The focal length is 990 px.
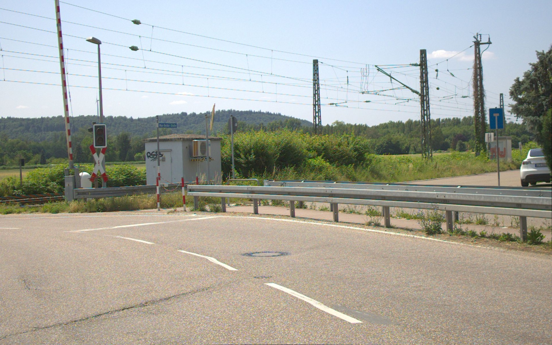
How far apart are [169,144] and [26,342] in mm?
28870

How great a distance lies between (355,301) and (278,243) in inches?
264

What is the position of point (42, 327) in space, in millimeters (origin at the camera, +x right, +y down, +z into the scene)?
(-2152, 1467, 9156)

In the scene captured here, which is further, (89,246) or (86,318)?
(89,246)

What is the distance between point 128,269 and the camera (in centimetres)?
1373

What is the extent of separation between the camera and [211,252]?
51.7 ft

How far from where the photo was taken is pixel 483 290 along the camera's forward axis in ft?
36.2

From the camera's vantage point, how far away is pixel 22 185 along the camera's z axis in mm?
55724

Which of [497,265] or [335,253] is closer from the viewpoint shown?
[497,265]

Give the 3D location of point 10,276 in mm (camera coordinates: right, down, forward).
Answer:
(-3572, 1441, 13353)

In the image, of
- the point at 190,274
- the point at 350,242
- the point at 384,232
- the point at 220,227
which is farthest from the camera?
the point at 220,227

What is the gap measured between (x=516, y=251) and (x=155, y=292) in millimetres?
6162

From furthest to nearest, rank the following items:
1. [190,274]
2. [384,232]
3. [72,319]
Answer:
[384,232]
[190,274]
[72,319]

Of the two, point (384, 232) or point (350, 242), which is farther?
point (384, 232)

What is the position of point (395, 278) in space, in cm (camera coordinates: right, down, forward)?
(152, 135, 1228)

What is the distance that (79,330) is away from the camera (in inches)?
353

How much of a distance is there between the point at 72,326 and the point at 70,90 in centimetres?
2400

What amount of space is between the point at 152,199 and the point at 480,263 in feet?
62.7

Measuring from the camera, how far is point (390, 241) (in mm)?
16876

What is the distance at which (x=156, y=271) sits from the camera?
1331 cm

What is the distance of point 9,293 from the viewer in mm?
11437

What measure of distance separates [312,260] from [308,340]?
6375mm

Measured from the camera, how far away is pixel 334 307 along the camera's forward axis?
32.9 ft
